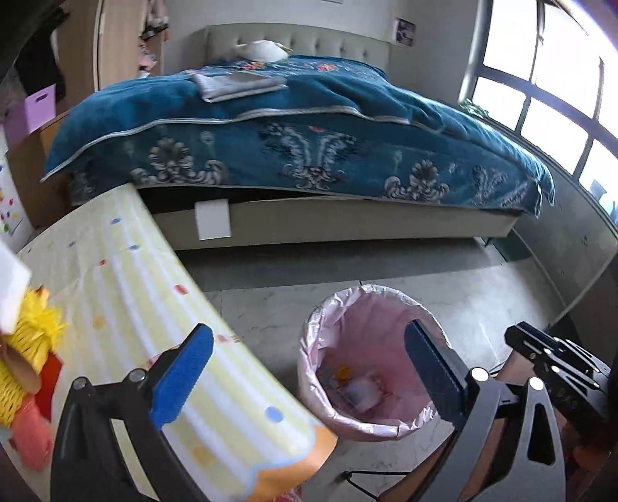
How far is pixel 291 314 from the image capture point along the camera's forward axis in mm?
659

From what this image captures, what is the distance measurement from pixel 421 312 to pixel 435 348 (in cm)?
35.5

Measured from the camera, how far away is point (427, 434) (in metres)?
0.440

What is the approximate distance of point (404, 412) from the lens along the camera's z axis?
0.326 m

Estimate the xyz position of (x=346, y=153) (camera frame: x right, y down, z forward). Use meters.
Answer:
(0.079, -0.222, 0.453)

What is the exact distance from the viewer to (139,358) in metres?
0.142

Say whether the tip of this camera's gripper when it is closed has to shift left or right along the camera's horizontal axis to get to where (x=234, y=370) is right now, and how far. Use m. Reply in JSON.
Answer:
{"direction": "left", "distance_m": 0.059}

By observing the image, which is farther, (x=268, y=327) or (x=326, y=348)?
(x=268, y=327)

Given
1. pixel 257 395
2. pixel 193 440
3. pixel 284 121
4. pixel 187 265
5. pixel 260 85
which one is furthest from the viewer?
pixel 187 265

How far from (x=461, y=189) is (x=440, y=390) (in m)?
0.698

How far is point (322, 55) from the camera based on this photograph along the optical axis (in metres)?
1.539

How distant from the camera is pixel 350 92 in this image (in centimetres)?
37.2

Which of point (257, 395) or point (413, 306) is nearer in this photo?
point (257, 395)

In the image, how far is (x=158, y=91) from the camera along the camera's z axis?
0.281 meters

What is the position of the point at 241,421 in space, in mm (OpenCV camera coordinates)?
(-46, 111, 133)

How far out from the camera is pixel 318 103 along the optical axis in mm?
369

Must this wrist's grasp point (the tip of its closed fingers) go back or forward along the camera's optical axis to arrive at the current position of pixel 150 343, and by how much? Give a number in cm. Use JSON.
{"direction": "forward", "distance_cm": 2.3}

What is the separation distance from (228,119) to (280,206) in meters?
0.254

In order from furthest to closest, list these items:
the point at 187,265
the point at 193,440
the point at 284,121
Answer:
the point at 187,265
the point at 284,121
the point at 193,440

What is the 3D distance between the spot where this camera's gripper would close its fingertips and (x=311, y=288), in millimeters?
600

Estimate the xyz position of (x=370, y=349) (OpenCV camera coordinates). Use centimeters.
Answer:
(13.4, 19.1, 47.5)

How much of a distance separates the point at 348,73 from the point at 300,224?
1595mm

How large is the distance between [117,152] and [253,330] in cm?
55.0

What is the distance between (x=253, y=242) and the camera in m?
0.624

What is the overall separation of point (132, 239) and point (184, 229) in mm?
306

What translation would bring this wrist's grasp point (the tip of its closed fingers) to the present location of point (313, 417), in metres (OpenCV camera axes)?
(0.005, 0.099, 0.041)

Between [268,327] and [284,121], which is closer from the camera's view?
[284,121]
